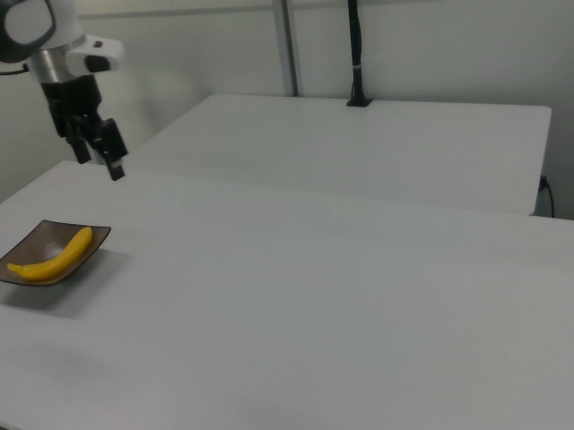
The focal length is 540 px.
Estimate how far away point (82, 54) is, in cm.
73.8
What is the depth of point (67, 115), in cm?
78.5
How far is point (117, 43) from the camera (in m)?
0.78
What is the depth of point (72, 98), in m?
0.77
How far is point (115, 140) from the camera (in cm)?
80.4
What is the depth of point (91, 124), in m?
0.80
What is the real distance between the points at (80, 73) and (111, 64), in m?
0.04
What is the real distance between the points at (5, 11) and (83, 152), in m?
0.31
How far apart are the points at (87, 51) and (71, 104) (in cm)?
8.3
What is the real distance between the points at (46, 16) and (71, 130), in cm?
20.6
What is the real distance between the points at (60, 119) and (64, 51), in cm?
16.5
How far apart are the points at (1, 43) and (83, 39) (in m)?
0.14
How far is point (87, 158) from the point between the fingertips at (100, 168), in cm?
4.3
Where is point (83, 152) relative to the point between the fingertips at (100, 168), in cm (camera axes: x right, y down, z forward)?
-3.3, -2.8, 1.5
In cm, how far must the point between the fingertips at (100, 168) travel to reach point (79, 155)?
4.6
